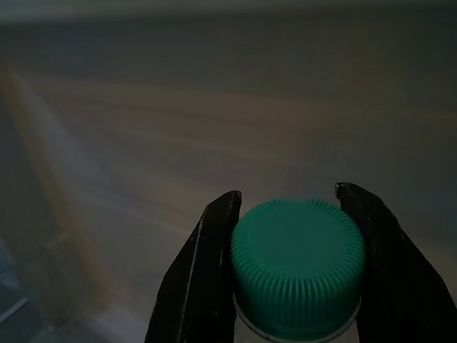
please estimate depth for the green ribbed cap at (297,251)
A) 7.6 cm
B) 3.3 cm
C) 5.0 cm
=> A
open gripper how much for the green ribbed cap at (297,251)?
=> 2.4 cm
